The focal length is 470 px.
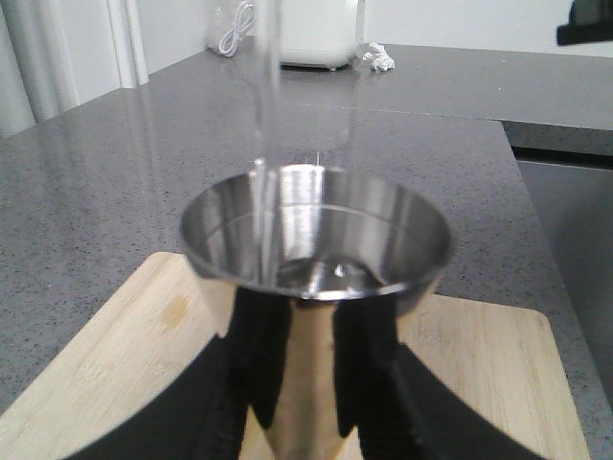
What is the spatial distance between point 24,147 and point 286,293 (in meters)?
0.624

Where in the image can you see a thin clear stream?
(265,145)

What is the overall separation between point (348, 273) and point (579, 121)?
73.2 centimetres

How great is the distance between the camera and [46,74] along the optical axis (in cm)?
66.6

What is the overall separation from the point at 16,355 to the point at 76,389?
71mm

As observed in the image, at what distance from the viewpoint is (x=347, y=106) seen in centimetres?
75.2

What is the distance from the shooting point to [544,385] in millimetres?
254

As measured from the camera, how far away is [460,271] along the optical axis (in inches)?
14.67

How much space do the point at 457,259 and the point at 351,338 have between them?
340 millimetres

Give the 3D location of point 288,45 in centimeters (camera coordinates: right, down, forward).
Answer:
(-3.6, -32.5, 93.2)

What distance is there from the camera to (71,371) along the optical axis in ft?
0.840

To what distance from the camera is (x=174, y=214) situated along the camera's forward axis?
442mm

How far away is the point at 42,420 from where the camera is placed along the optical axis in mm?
230

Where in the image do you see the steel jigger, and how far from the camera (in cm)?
(316, 240), 10.6 cm

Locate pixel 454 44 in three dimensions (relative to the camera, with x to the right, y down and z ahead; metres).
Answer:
(0.369, -0.415, 1.189)

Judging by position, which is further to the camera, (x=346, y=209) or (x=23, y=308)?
(x=23, y=308)

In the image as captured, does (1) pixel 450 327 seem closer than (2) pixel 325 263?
No

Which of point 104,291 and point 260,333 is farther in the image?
point 104,291

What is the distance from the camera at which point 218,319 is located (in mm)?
76
